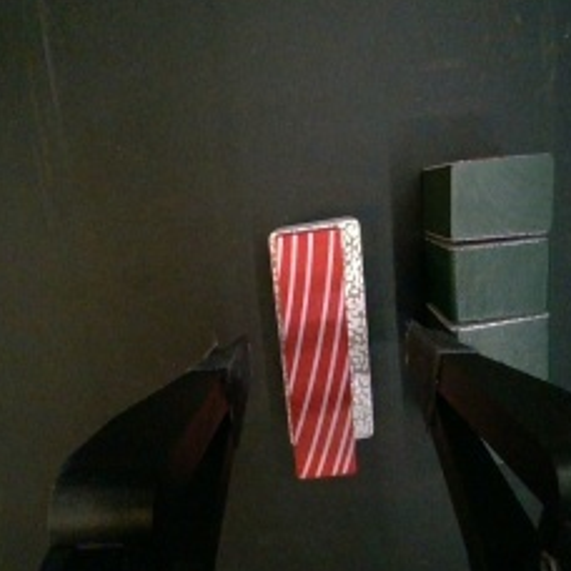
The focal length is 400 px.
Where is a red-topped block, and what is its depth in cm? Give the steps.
Pixel: (316, 349)
Edges: (282, 353), (366, 344)
Span in the image = √((366 - 282)² + (353 - 344)²) = 84 px
Real span ≈ 3.4 cm
Distance = focal length × real span / span in the image = 400 × 3.4 / 84 = 16.2 cm
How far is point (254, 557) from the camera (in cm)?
19.0
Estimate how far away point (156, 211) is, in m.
0.170
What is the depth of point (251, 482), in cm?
18.5
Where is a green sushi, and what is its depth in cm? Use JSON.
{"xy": [487, 234], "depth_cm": 14.0}
